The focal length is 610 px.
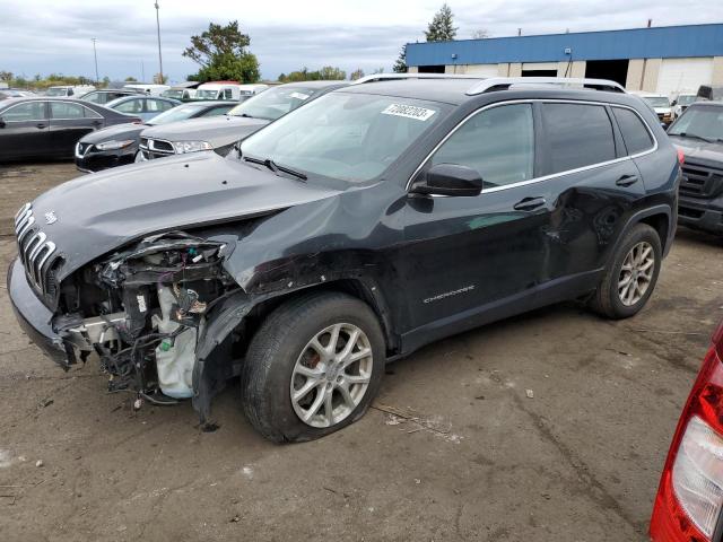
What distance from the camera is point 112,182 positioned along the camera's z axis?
139 inches

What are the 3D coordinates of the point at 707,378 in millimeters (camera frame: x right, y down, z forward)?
(906, 282, 1596)

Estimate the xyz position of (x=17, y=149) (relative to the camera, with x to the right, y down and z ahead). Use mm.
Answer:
(-7252, -2560, 12852)

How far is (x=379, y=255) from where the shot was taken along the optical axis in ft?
10.5

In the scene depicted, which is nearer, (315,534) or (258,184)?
(315,534)

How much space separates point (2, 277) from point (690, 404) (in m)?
5.73

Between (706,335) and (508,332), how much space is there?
1.62m

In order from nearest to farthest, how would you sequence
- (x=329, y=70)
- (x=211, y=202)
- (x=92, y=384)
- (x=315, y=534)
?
(x=315, y=534), (x=211, y=202), (x=92, y=384), (x=329, y=70)

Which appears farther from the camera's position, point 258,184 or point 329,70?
point 329,70

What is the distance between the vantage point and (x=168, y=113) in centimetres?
1135

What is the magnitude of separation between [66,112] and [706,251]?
12.6m

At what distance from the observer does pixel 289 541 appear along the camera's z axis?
2.57 meters

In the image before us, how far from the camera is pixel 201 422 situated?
296 centimetres

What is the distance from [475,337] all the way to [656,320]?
1.73m

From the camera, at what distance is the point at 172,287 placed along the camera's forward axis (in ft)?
9.53

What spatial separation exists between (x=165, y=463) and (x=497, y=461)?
168 centimetres

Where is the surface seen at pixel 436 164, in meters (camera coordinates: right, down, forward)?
(0.42, -0.60, 3.44)

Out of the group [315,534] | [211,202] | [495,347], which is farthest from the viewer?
[495,347]

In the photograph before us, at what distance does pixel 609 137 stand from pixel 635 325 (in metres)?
1.57

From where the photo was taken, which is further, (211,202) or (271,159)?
(271,159)

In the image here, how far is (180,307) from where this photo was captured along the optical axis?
2877 millimetres

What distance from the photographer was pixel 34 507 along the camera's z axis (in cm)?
273

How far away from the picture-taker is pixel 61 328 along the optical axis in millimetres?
2873
